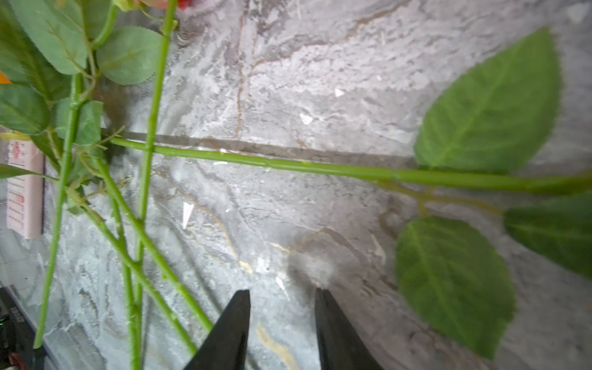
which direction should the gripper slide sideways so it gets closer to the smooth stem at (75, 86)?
Left
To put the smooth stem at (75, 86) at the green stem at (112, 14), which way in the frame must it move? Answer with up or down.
Up
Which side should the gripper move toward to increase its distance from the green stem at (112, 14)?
Right
